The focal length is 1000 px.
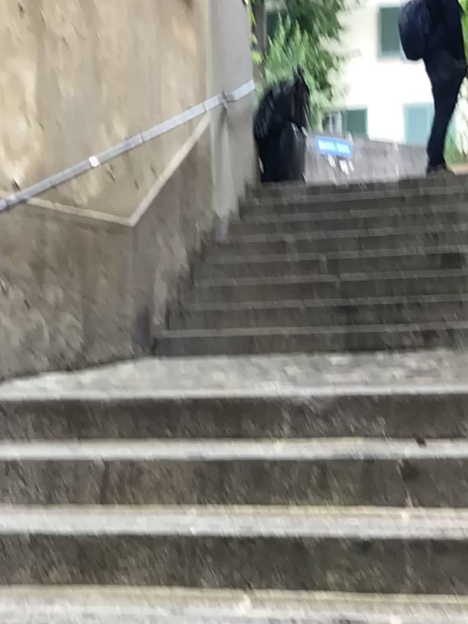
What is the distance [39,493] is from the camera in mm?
2986

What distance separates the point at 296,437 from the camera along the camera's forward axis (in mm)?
3032

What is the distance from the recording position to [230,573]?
8.32ft

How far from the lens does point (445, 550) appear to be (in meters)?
2.50

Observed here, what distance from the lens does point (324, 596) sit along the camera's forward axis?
2.42 meters

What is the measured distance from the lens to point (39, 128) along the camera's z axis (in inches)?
176

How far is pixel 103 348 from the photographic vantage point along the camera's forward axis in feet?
15.4

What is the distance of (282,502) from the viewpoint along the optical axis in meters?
2.77

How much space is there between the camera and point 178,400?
331 centimetres
